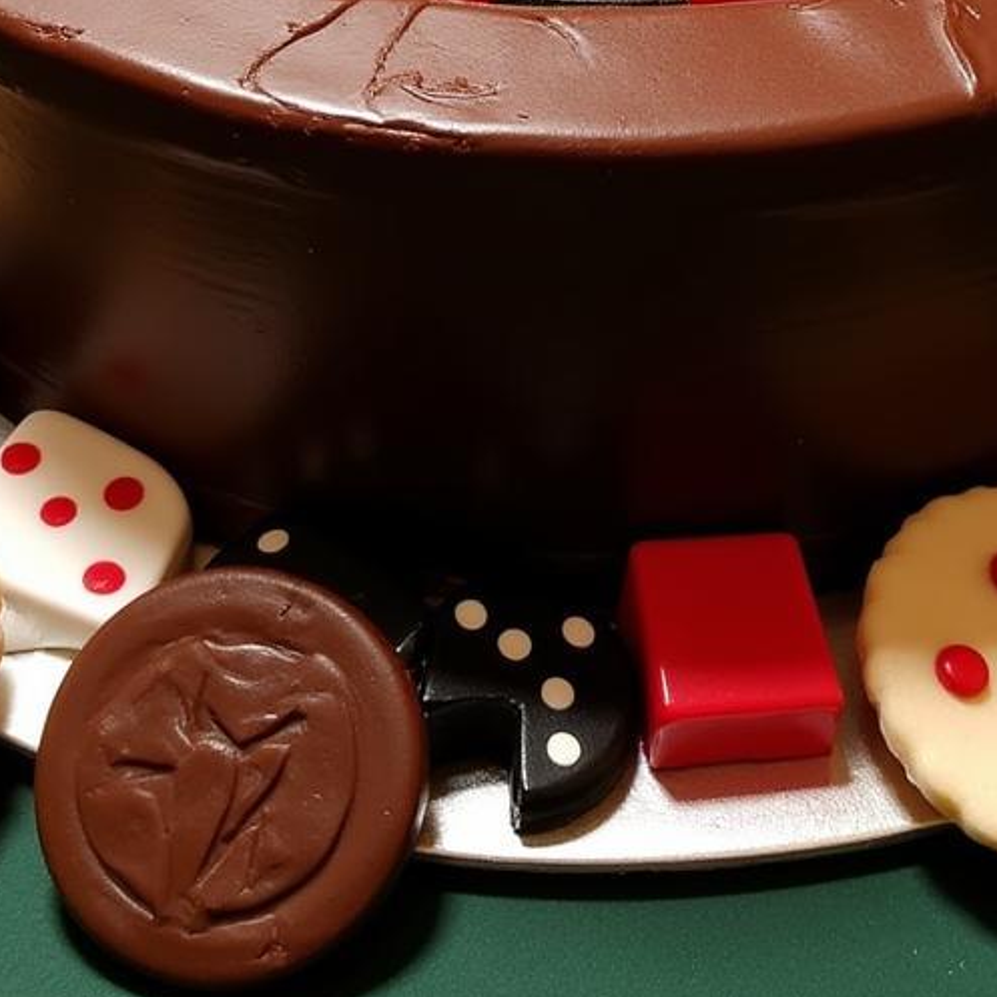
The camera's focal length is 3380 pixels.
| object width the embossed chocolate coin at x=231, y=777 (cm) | 5.3 |
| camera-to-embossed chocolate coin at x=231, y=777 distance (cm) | 46.4 |
